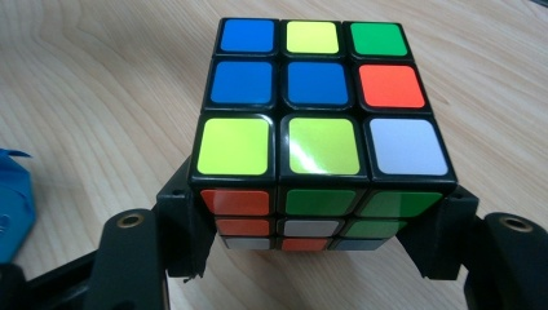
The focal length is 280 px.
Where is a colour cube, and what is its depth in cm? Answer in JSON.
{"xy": [321, 163], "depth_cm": 5.3}
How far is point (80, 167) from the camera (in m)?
0.143
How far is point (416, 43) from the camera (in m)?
0.220
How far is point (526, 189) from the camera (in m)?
0.149
